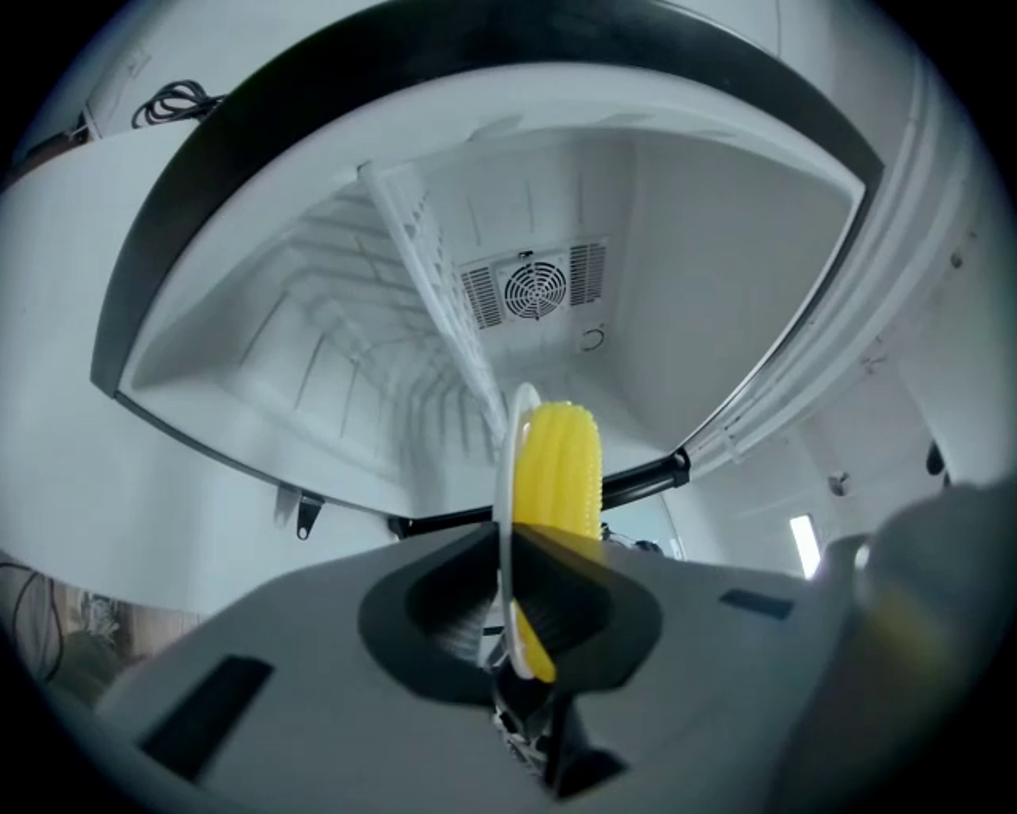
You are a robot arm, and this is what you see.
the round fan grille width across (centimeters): 8
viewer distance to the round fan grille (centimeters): 29
